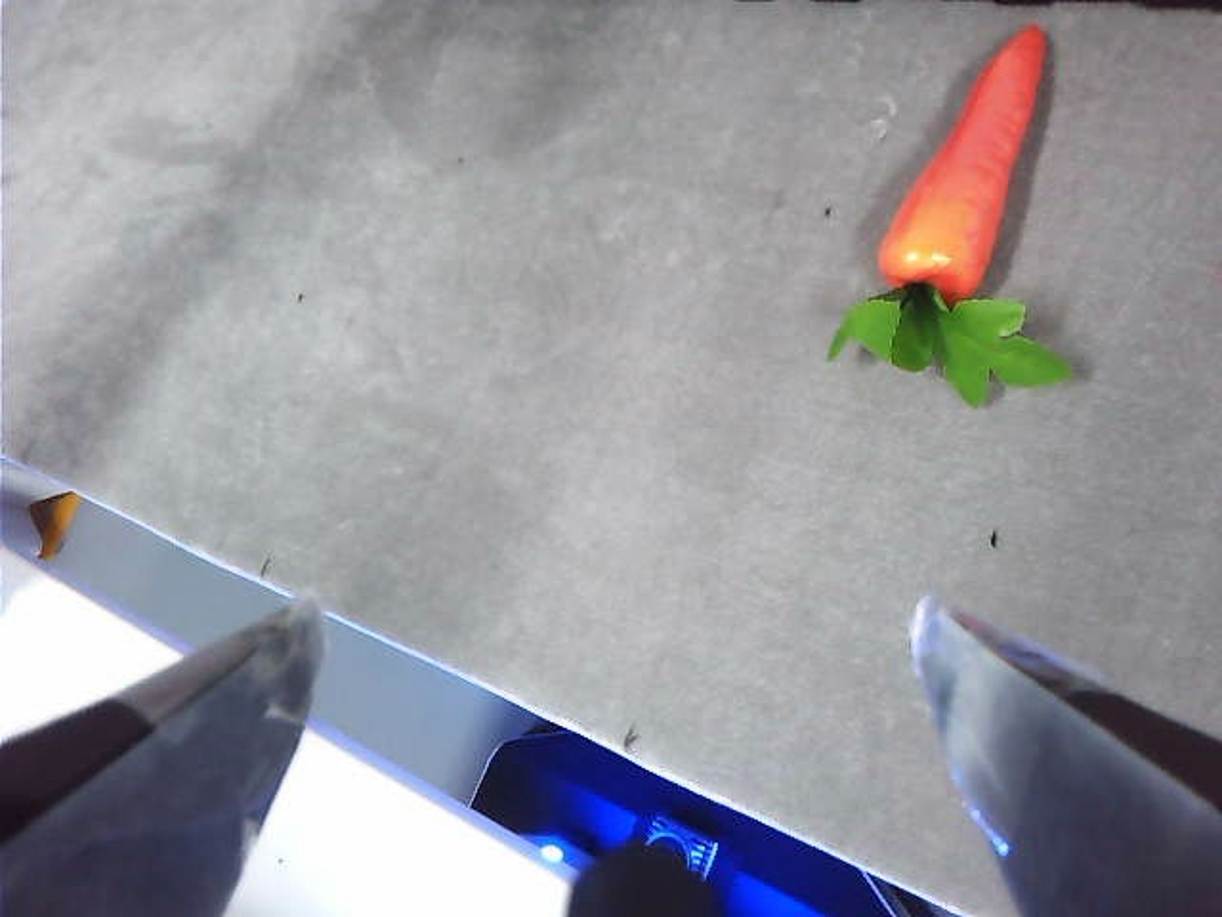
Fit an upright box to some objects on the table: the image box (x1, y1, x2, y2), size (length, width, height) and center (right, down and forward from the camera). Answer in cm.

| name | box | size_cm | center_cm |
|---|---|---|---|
| orange toy carrot | [829, 25, 1071, 405] | [16.3, 7.8, 4.5] | [13.7, -10.5, 34.8] |

